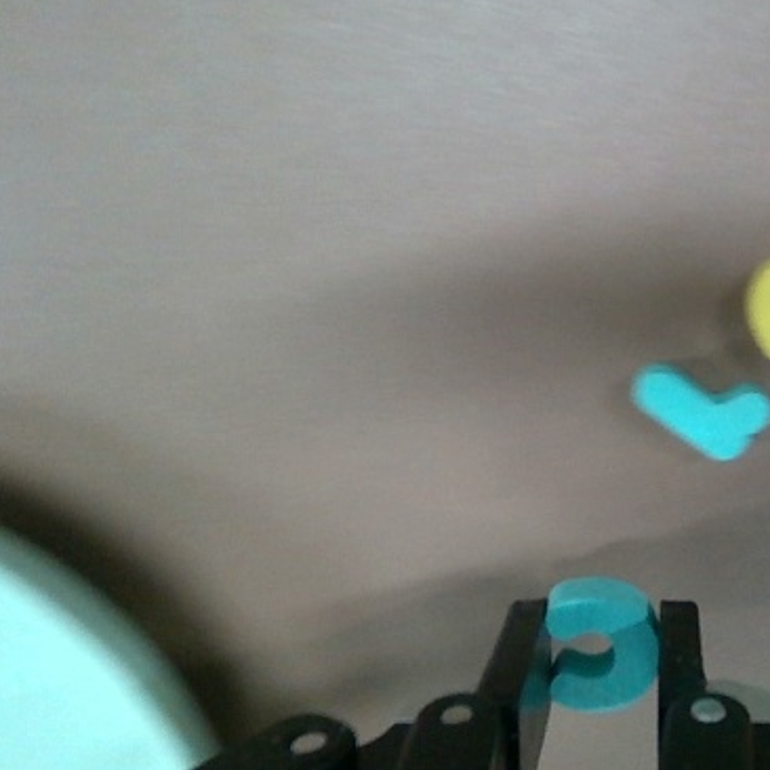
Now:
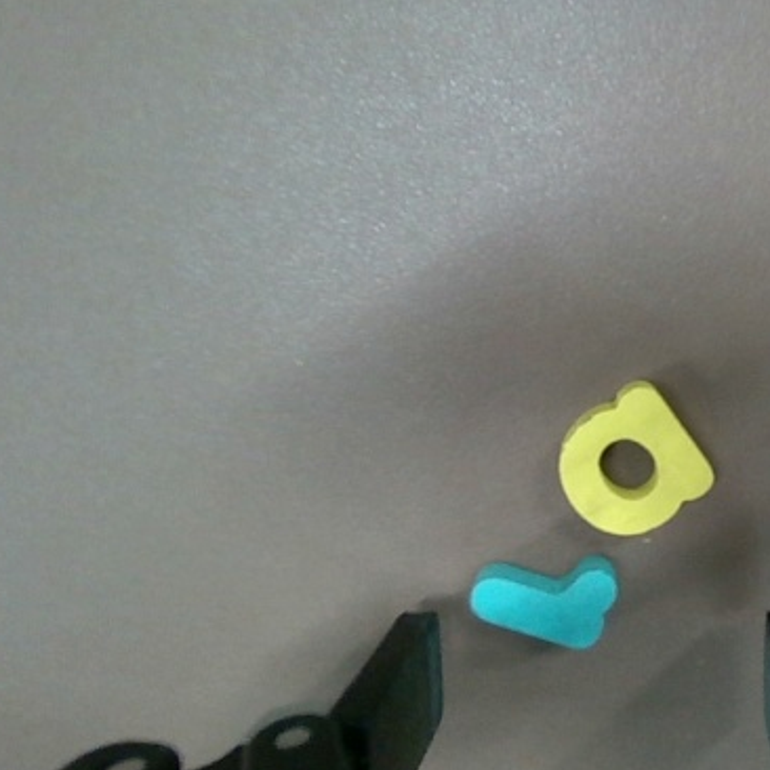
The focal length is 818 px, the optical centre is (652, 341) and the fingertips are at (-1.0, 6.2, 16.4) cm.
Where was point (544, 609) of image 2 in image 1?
[697, 415]
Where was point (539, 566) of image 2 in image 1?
[704, 377]
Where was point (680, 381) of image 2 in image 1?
out of view
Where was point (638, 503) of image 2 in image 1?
out of view
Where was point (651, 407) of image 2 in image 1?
out of view
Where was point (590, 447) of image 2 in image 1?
out of view
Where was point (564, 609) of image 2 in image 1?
[716, 420]
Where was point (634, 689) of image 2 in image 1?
[758, 508]
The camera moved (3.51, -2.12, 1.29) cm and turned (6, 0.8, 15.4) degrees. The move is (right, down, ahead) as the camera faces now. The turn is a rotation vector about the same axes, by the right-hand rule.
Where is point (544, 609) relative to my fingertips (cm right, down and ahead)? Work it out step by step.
In image 1: (697, 415)
Lens distortion: small
Without the rotation = (697, 415) rotated by (-6, -0.8, -15.4) degrees = (716, 488)
Disparity in x = 716 - 544 = 172 px
Pixels from centre = 716 - 652 = 64 px
Depth = (focal length * move right - pixels from centre * move ahead) / disparity = (818 * 3.51 - 64 * 1.29) / 172 = (2871.18 - 82.56) / 172 = 2788.62 / 172 = 16.2 cm
Right of the camera = (x - centre x) * depth / focal length = (544 - 652) * 16.2 / 818 = -2.1 cm
Down from the camera = (y - centre y) * depth / focal length = (609 - 341) * 16.2 / 818 = 5.3 cm
From the fingertips = (right, down, depth) - fingertips = (-2.1, 5.3, 16.2) - (-1.0, 6.2, 16.4) = (-1.1, -0.9, -0.2) cm
Between the fingers? yes
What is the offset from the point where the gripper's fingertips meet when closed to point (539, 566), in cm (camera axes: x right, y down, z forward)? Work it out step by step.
In image 1: (704, 377)
Lens distortion: small
Without the rotation = (704, 377) rotated by (-6, -0.8, -15.4) degrees = (712, 449)
Disparity in x = 712 - 539 = 173 px
Pixels from centre = 712 - 652 = 60 px
Depth = (focal length * move right - pixels from centre * move ahead) / disparity = (818 * 3.51 - 60 * 1.29) / 173 = (2871.18 - 77.4) / 173 = 2793.78 / 173 = 16.1 cm
Right of the camera = (x - centre x) * depth / focal length = (539 - 652) * 16.1 / 818 = -2.2 cm
Down from the camera = (y - centre y) * depth / focal length = (566 - 341) * 16.1 / 818 = 4.4 cm
From the fingertips = (right, down, depth) - fingertips = (-2.2, 4.4, 16.1) - (-1.0, 6.2, 16.4) = (-1.2, -1.8, -0.3) cm
Between the fingers? no
